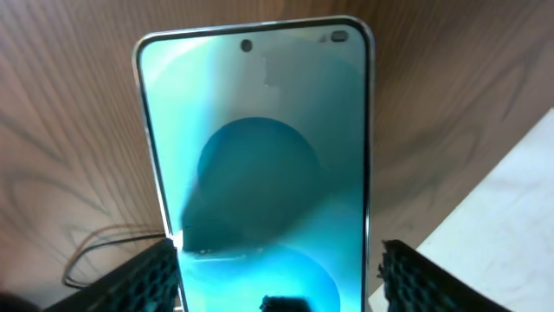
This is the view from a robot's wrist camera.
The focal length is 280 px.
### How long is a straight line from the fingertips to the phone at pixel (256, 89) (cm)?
5.5

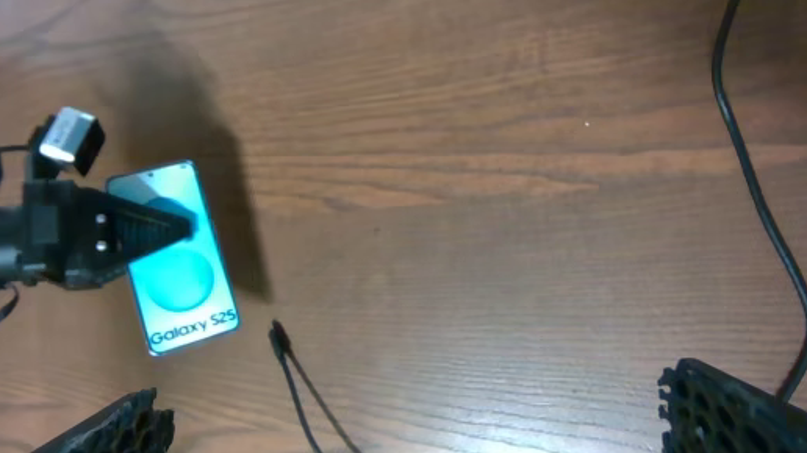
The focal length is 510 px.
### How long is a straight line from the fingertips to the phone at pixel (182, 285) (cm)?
33.9

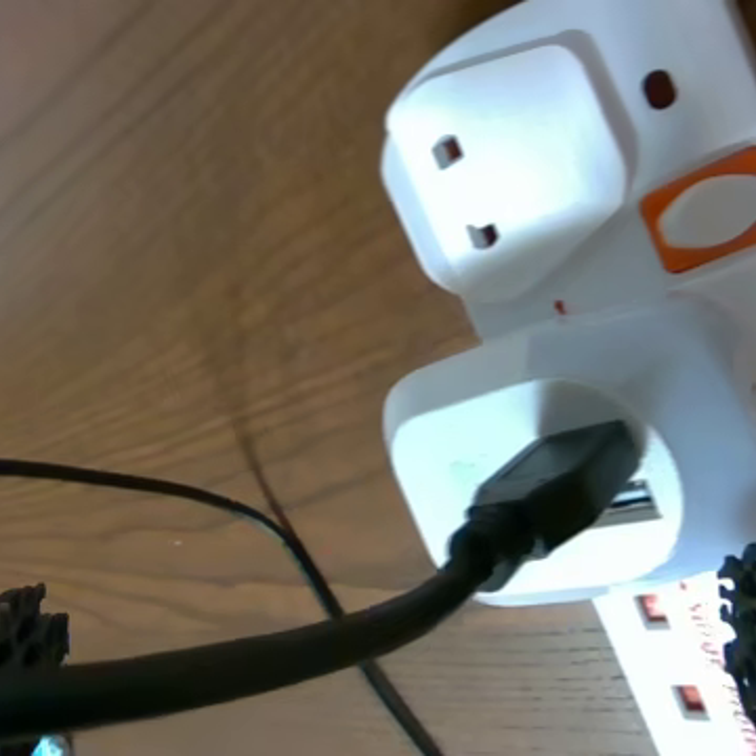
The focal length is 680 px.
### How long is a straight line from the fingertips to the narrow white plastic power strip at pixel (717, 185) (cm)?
9.5

